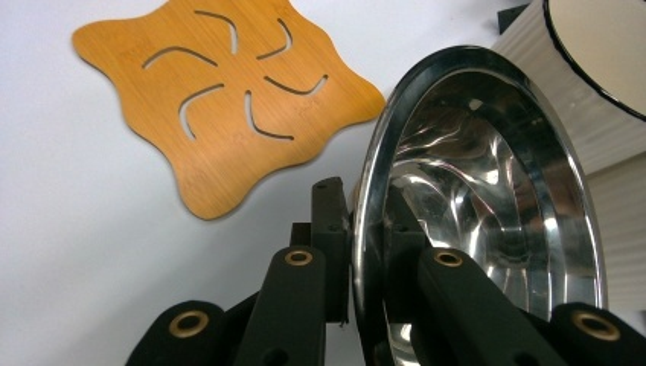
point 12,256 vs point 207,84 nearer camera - point 12,256
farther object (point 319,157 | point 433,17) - point 433,17
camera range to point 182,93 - 0.186 meters
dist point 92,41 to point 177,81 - 0.052 meters
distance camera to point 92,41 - 0.185 meters
